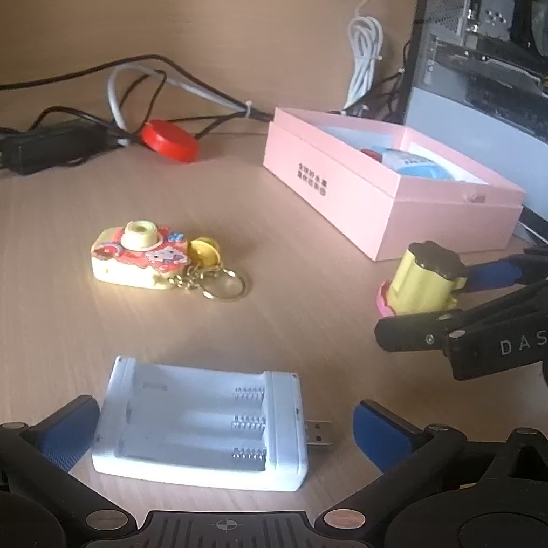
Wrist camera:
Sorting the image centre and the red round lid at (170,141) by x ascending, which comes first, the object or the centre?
The object.

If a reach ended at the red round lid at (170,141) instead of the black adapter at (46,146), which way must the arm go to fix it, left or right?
Left.

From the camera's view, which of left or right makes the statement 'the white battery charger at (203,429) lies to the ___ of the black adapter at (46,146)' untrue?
Left.

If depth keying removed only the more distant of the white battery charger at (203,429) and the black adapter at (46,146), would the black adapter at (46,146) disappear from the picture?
Yes.

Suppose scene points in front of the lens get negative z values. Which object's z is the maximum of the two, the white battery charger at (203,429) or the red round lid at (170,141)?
The white battery charger.

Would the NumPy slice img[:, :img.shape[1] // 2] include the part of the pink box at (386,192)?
No.

